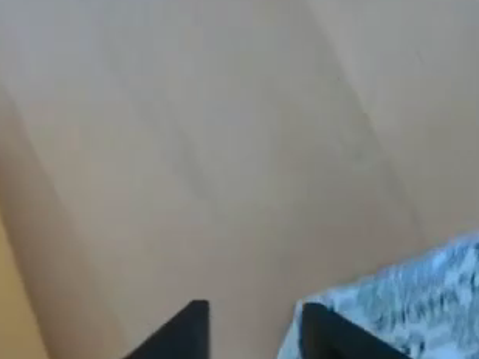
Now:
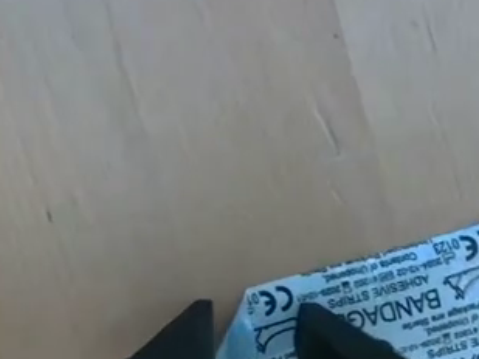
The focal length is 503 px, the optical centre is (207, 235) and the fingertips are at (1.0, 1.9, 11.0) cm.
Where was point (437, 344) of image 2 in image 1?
[464, 335]
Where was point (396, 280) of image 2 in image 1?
[417, 283]
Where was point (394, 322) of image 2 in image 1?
[420, 320]
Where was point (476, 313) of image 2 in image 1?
out of view
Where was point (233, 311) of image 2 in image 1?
[289, 319]
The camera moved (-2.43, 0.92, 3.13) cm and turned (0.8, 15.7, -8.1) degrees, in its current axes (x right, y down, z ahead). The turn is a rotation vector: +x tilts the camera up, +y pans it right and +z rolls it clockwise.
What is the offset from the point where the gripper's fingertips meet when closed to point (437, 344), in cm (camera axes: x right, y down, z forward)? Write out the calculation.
In image 1: (464, 335)
Lens distortion: small
Without the rotation = (464, 335) rotated by (-0.8, -15.7, 8.1) degrees = (294, 356)
Shift in x = 294 − 437 = -143 px
Pixels from centre = 294 − 207 = 87 px
Depth = (focal length × move right − pixels from centre × move ahead) ÷ shift = (503 × (-2.43) − 87 × 3.13) ÷ (-143) = (-1222.29 − 272.31) ÷ (-143) = -1494.6 ÷ (-143) = 10.5 cm
Right of the camera = (x − centre x) × depth ÷ focal length = (437 − 207) × 10.5 ÷ 503 = 4.8 cm
Down from the camera = (y − centre y) × depth ÷ focal length = (344 − 235) × 10.5 ÷ 503 = 2.3 cm
Offset = (right, down, depth) − fingertips = (4.8, 2.3, 10.5) − (1.0, 1.9, 11.0) = (3.8, 0.4, -0.5) cm
If I closed now, would that point be between the fingertips? maybe
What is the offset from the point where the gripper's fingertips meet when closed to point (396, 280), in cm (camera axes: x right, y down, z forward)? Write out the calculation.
In image 1: (417, 283)
Lens distortion: small
Without the rotation = (417, 283) rotated by (-0.8, -15.7, 8.1) degrees = (261, 304)
Shift in x = 261 − 396 = -135 px
Pixels from centre = 261 − 207 = 54 px
Depth = (focal length × move right − pixels from centre × move ahead) ÷ shift = (503 × (-2.43) − 54 × 3.13) ÷ (-135) = (-1222.29 − 169.02) ÷ (-135) = -1391.31 ÷ (-135) = 10.3 cm
Right of the camera = (x − centre x) × depth ÷ focal length = (396 − 207) × 10.3 ÷ 503 = 3.9 cm
Down from the camera = (y − centre y) × depth ÷ focal length = (280 − 235) × 10.3 ÷ 503 = 0.9 cm
Offset = (right, down, depth) − fingertips = (3.9, 0.9, 10.3) − (1.0, 1.9, 11.0) = (2.9, -1.0, -0.7) cm
If I closed now, would that point be between the fingertips? maybe
